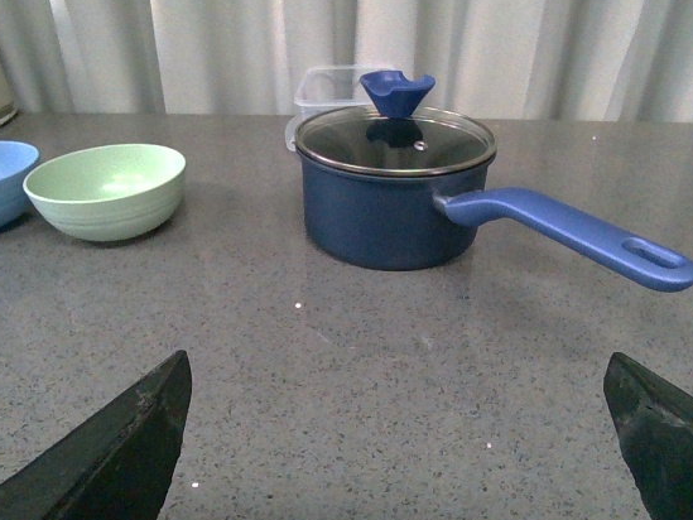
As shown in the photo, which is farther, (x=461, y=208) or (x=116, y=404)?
(x=461, y=208)

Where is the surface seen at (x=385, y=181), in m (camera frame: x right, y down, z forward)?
(0.028, -0.058, 0.366)

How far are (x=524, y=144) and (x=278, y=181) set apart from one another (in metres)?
0.346

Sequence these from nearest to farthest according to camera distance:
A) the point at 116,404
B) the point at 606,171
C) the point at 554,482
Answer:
the point at 116,404 < the point at 554,482 < the point at 606,171

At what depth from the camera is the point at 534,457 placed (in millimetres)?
265

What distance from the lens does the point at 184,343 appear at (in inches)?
13.28

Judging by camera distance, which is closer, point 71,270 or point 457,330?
point 457,330

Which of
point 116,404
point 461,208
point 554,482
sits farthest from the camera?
point 461,208

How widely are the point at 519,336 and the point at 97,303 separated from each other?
0.307 m

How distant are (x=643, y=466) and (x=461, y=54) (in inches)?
29.42

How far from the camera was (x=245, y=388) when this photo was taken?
304 mm

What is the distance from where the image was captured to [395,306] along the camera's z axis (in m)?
0.374

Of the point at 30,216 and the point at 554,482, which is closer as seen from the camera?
the point at 554,482

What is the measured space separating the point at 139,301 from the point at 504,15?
630mm

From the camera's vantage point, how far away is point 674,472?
0.082m

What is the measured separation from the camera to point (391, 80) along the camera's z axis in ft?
1.368

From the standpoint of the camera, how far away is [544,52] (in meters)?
0.737

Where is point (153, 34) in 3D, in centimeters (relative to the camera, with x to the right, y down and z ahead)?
(-29.3, -34.2, 75.2)

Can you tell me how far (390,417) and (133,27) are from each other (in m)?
0.737

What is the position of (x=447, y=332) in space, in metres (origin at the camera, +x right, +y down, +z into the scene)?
(0.070, 0.050, 0.348)

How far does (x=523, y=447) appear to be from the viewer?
0.885ft

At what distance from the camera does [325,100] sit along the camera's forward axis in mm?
764

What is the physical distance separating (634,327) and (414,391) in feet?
0.569
